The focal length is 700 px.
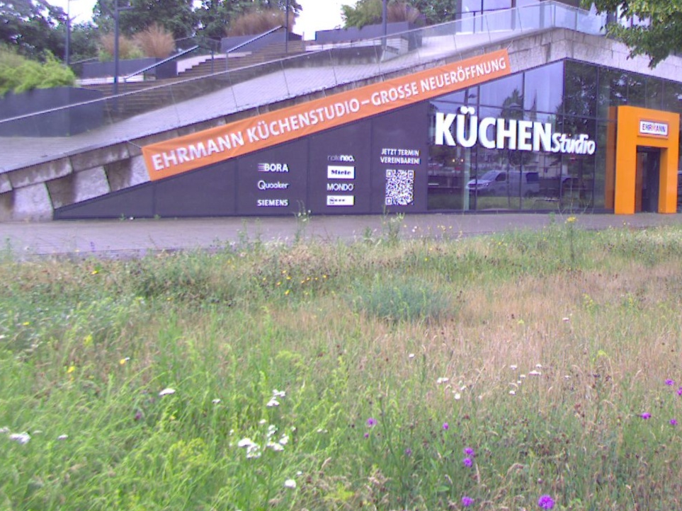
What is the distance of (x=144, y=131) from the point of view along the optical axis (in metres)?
16.9

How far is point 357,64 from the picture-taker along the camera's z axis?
72.7ft

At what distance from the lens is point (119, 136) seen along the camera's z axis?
1675 cm

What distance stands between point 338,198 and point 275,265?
1130cm

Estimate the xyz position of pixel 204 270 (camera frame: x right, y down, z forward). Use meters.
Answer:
(-1.33, 0.13, 7.15)

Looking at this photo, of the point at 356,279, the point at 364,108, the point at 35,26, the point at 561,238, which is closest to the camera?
the point at 356,279

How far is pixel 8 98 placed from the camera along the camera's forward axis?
63.8 ft

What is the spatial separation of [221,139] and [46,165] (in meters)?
3.88

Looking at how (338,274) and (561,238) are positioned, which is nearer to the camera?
(338,274)

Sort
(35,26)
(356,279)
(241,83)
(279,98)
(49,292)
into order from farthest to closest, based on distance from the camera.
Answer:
(35,26)
(241,83)
(279,98)
(356,279)
(49,292)

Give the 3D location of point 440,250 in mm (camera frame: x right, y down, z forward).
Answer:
(1341, -57, 9425)

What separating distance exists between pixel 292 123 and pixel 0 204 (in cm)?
684

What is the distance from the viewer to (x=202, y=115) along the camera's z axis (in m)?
17.6

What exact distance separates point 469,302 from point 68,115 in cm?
1437

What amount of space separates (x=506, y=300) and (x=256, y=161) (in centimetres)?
1225

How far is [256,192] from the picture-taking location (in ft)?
59.5

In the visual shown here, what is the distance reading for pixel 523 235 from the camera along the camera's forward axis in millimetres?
13181

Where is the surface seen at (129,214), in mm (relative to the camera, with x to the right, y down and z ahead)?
(-4736, -918, 16607)

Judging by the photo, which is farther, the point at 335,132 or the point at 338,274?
the point at 335,132

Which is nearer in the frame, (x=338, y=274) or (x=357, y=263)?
(x=338, y=274)

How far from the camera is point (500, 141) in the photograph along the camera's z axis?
22.0 meters

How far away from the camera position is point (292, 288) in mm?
7391

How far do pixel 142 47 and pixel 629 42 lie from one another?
64.4 ft
